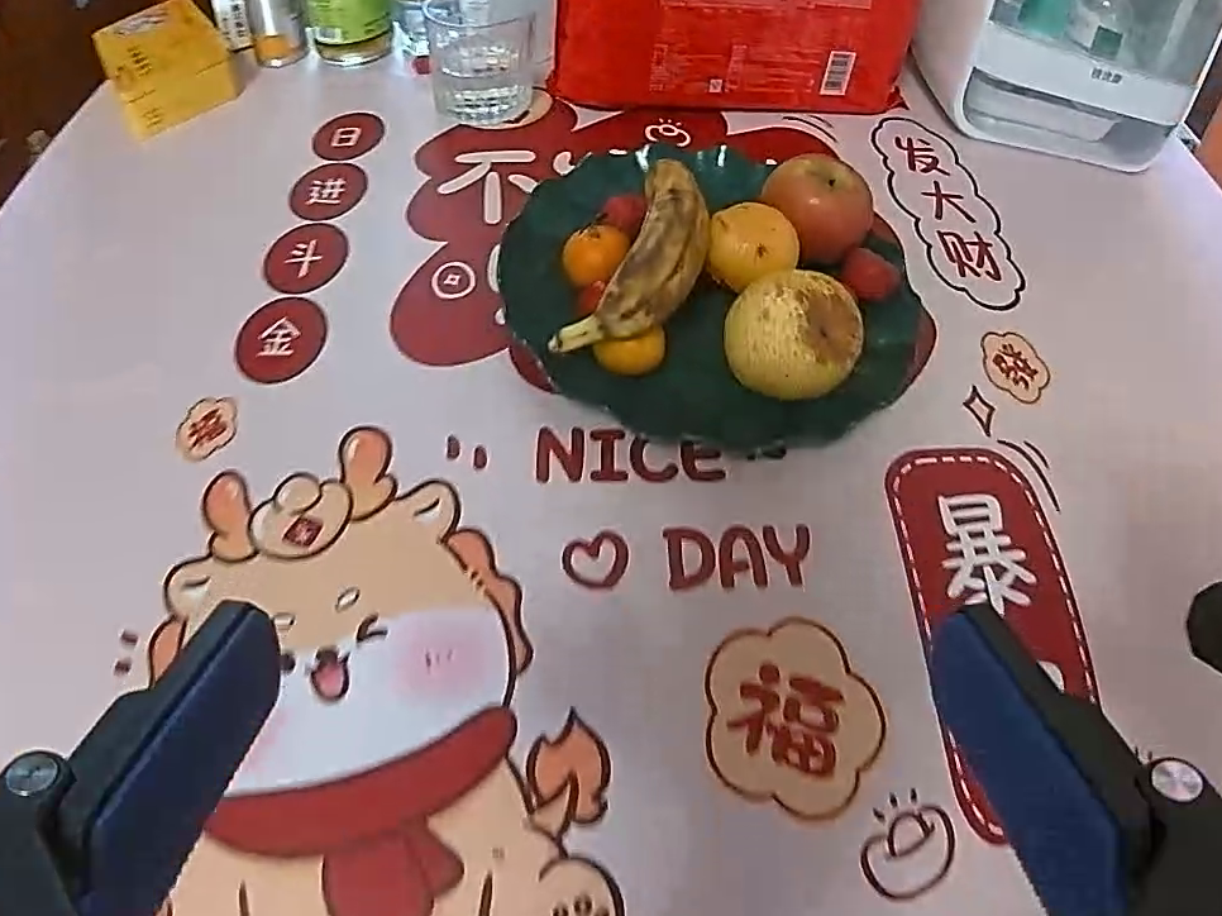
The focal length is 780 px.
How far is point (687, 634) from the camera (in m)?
0.33
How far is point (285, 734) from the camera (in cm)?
28.7
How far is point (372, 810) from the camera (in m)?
0.27
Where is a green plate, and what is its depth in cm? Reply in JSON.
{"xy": [688, 396], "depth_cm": 40.0}
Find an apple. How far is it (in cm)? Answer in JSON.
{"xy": [829, 203], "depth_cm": 42.6}
